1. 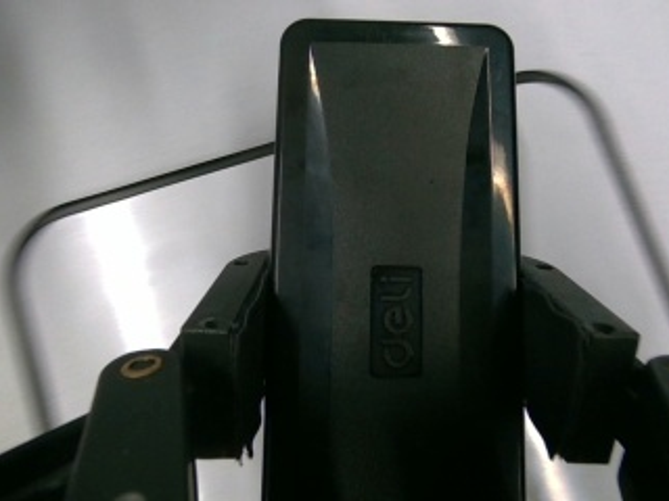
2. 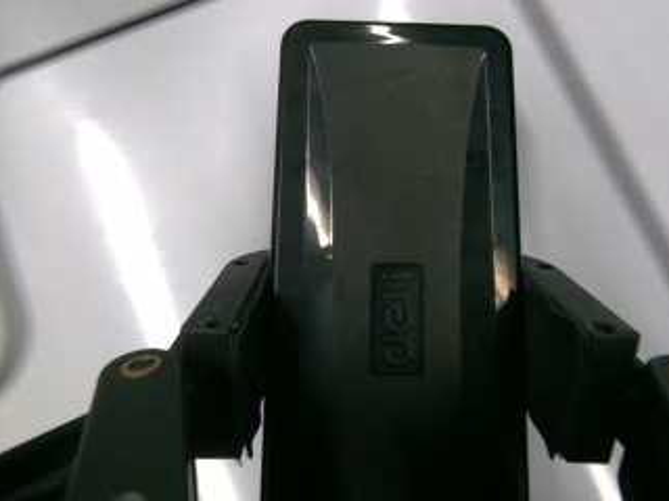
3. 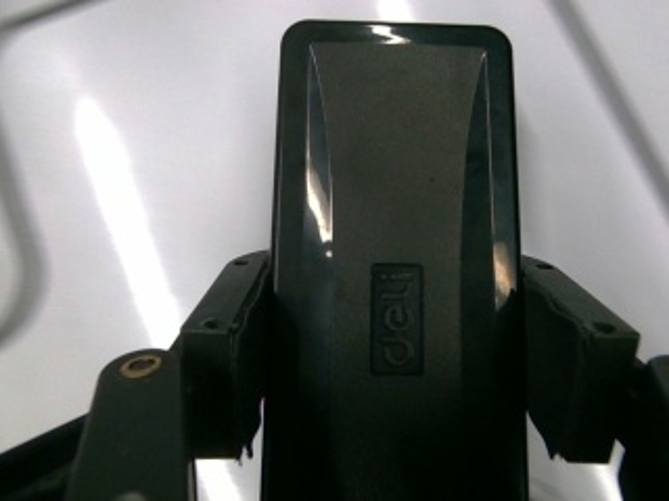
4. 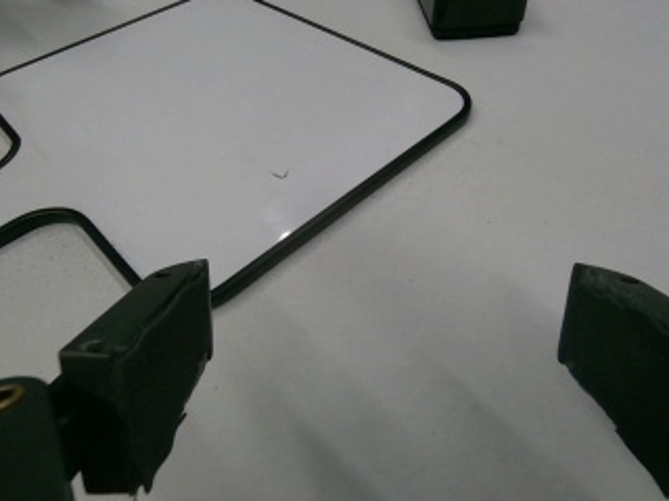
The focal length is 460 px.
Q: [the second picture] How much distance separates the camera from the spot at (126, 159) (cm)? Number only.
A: 12.4
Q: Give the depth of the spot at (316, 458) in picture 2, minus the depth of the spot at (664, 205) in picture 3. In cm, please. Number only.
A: -4.6
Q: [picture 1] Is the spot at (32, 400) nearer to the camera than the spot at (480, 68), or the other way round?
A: spot at (480, 68)
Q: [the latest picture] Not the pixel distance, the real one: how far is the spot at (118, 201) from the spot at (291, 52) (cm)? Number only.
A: 12.3
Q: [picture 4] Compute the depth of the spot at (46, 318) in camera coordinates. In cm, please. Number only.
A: 14.8
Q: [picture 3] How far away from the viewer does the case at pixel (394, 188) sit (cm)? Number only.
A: 8.0
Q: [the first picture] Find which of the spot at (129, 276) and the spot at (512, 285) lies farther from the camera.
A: spot at (129, 276)
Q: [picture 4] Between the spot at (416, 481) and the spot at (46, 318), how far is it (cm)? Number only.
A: 12.5
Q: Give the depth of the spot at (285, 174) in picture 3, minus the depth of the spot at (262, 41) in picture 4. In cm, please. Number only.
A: -17.0
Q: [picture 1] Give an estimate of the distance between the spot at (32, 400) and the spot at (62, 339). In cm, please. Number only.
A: 1.7
